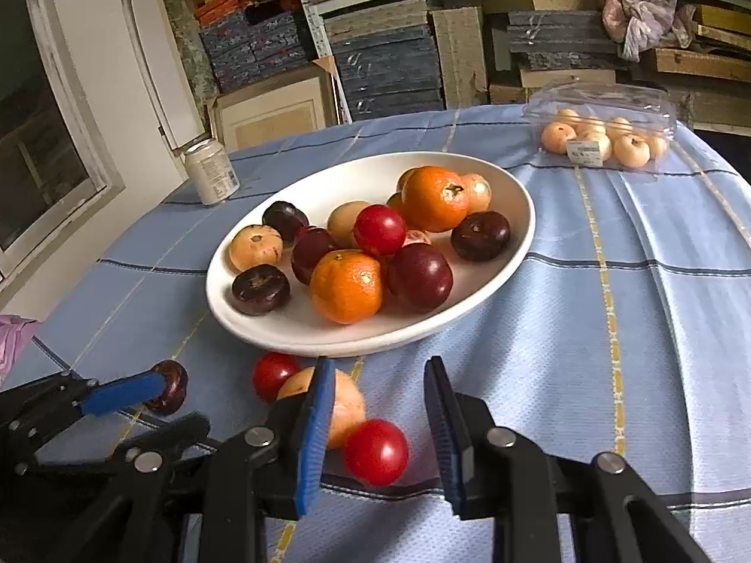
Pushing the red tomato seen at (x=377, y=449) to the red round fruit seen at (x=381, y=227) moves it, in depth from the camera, farther
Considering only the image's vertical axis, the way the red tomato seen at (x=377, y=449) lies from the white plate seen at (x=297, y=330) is down.
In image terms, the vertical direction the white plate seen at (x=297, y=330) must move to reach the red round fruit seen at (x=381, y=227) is up.
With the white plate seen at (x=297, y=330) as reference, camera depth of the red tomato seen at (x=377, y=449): closer.
